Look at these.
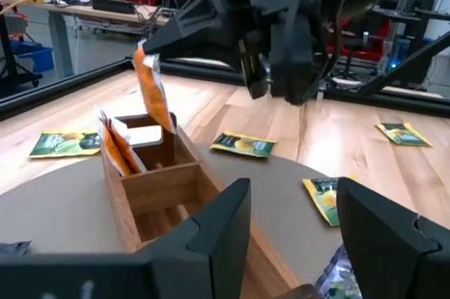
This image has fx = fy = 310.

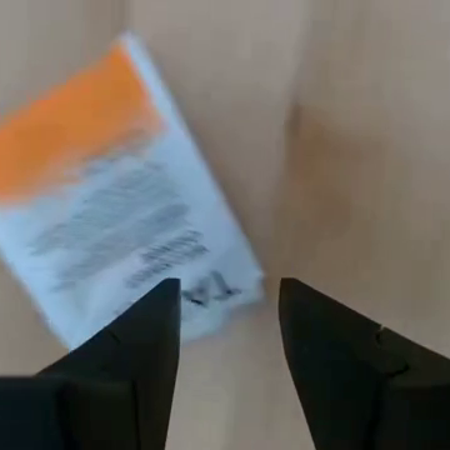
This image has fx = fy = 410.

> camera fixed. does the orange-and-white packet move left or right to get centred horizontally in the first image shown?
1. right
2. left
1.
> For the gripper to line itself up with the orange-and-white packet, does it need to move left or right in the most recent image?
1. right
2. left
2.
